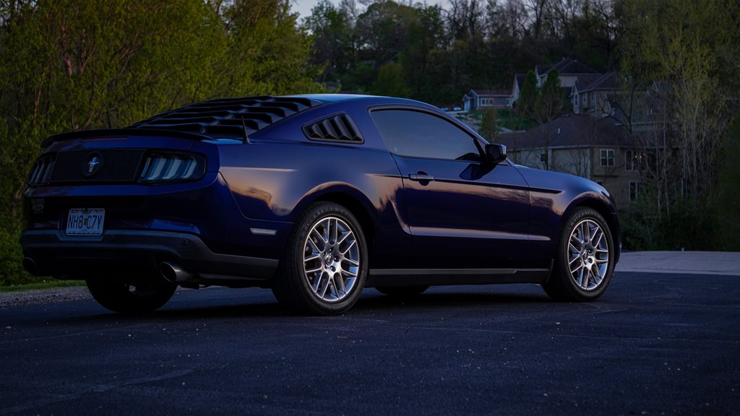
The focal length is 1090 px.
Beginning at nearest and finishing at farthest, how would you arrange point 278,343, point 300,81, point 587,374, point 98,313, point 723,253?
point 587,374 < point 278,343 < point 98,313 < point 723,253 < point 300,81

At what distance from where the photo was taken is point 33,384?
4.48 m

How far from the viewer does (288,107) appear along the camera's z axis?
24.8 ft

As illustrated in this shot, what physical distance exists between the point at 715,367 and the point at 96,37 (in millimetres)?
19508

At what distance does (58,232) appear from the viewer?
705cm

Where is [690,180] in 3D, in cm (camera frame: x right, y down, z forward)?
(1656, -144, 5641)

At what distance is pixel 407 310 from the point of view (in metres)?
8.12

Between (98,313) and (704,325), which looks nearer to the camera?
(704,325)

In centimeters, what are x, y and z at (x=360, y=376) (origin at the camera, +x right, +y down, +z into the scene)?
(-4, 72, 468)

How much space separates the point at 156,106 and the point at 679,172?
39.9 meters

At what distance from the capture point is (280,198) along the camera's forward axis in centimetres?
693

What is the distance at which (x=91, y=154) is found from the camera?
23.3ft

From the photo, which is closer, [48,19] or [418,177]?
[418,177]

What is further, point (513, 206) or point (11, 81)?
point (11, 81)

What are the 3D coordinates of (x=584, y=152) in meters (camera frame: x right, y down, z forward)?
(15.64, -4.07, 79.38)

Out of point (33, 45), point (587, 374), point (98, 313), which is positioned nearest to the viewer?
point (587, 374)

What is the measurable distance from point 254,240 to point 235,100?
60.0 inches

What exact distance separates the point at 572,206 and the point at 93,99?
1549 cm

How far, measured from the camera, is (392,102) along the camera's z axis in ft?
26.9

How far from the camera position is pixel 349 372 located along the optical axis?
4789 mm

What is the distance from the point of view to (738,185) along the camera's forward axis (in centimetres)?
4219

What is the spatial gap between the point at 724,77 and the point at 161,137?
51.9 m

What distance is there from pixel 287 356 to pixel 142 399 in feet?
4.00
